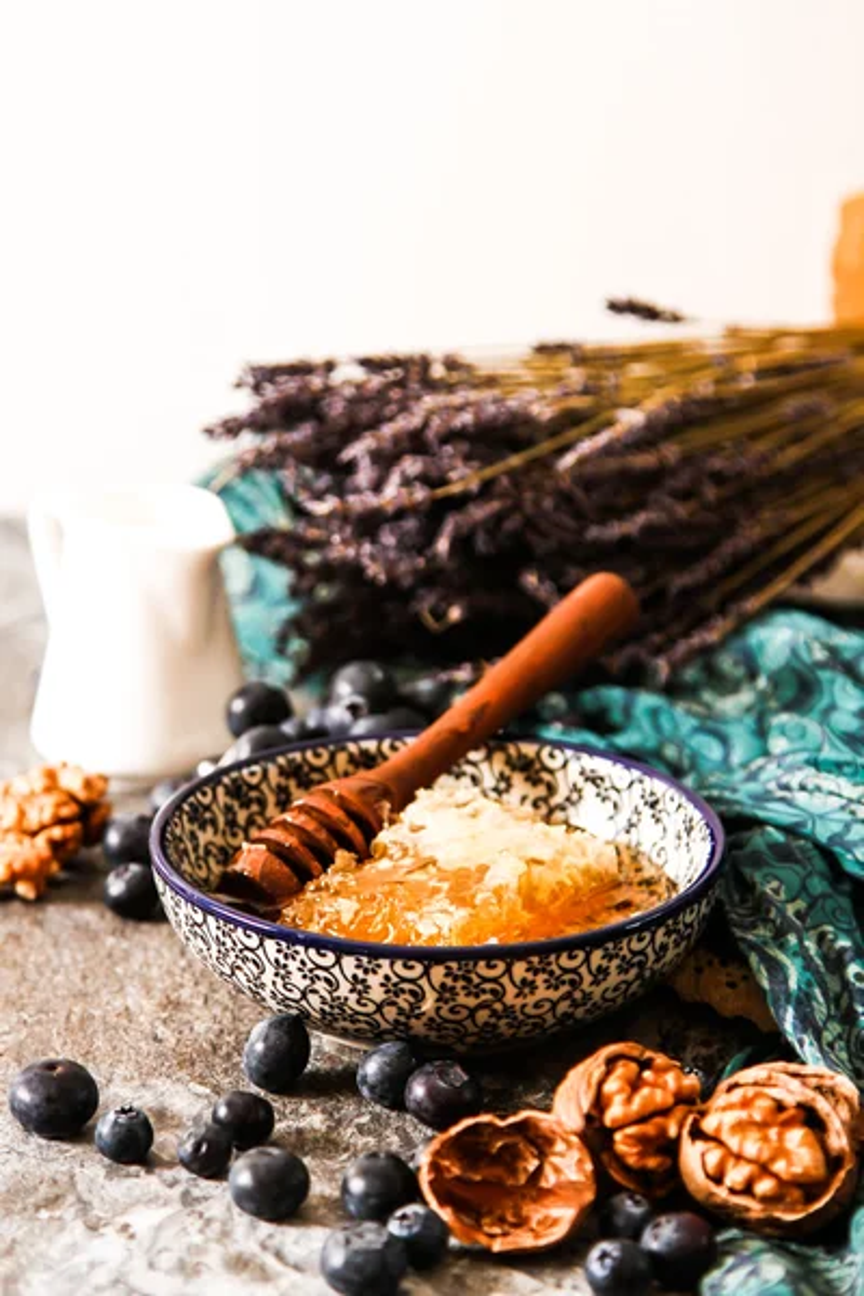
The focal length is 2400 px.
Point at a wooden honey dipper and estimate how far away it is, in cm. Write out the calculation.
Position in the image: (433, 746)
Endpoints: (225, 893), (631, 590)
Size in the image = √((631 − 225)² + (893 − 590)²) = 507 px
Actual size ≈ 12.3 cm
Distance from the camera = focal length × actual size / size in the image = 2400 × 12.3 / 507 = 58.2 cm
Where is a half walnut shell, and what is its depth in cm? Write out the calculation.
Position in the image: (508, 1180)
Endpoints: (420, 1173), (595, 1189)
Size in the image = √((595 − 420)² + (1189 − 1173)²) = 176 px
Actual size ≈ 3.4 cm
Distance from the camera = focal length × actual size / size in the image = 2400 × 3.4 / 176 = 46.4 cm
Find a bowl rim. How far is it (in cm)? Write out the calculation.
Position in the image: (439, 951)
Endpoints: (154, 869), (716, 869)
Size in the image = 716 − 154 = 562 px
Actual size ≈ 11.8 cm
Distance from the camera = focal length × actual size / size in the image = 2400 × 11.8 / 562 = 50.4 cm
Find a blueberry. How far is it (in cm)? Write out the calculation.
Position in the image: (52, 1098)
Endpoints: (9, 1102), (98, 1094)
Size in the image = √((98 − 9)² + (1102 − 1094)²) = 89 px
Actual size ≈ 1.9 cm
Distance from the camera = focal length × actual size / size in the image = 2400 × 1.9 / 89 = 51.2 cm
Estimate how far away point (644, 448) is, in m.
0.73
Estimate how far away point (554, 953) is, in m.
0.49
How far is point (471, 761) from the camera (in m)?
0.62
